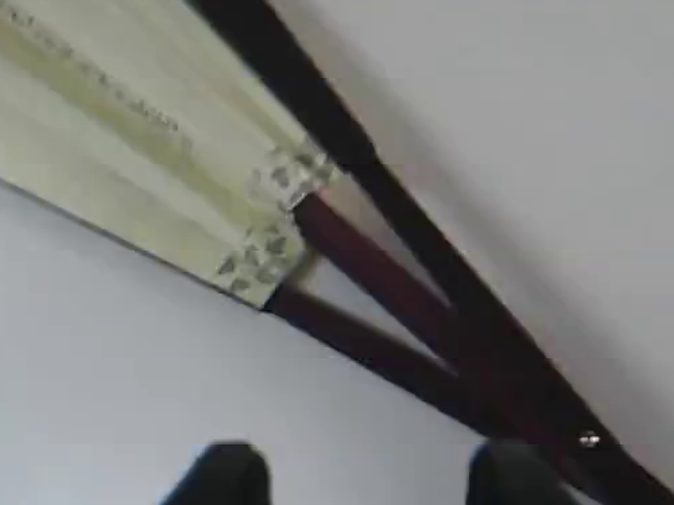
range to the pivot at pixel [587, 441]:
30.0 cm
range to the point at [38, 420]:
38.2 cm
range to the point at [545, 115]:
35.5 cm
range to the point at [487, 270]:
34.7 cm
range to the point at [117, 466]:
36.6 cm
